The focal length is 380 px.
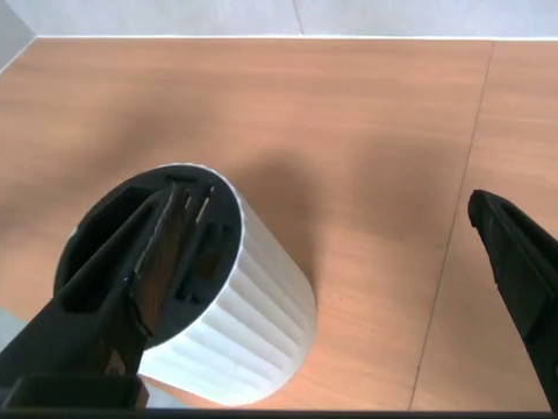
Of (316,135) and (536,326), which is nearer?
(536,326)

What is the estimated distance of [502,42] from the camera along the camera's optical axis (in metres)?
0.552

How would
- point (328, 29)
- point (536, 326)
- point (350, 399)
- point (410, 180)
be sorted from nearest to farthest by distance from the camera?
1. point (536, 326)
2. point (350, 399)
3. point (410, 180)
4. point (328, 29)

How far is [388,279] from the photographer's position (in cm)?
40.6

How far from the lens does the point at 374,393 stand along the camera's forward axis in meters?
0.350

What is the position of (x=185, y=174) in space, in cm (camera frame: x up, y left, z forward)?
(2.7, 7.0, 29.2)

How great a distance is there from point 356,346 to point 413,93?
0.367 metres

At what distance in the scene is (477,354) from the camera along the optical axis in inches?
13.47

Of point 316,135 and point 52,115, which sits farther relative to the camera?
point 52,115

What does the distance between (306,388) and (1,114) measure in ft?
2.930

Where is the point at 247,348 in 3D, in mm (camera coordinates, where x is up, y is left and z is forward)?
(-103, 24, 287)

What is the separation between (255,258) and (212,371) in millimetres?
87

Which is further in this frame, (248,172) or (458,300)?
(248,172)

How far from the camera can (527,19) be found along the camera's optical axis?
518mm

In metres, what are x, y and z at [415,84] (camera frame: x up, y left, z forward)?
(0.185, -0.202, 0.556)

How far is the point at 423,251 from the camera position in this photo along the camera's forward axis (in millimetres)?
413

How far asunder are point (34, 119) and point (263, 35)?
50.5cm

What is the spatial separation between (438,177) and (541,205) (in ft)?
0.370

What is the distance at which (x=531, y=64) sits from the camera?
51.5 centimetres

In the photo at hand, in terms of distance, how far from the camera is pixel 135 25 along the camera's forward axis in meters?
0.857

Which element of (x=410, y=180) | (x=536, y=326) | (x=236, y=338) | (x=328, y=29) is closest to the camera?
(x=536, y=326)

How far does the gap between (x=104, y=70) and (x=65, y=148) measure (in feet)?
0.757

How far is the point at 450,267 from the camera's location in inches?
15.51
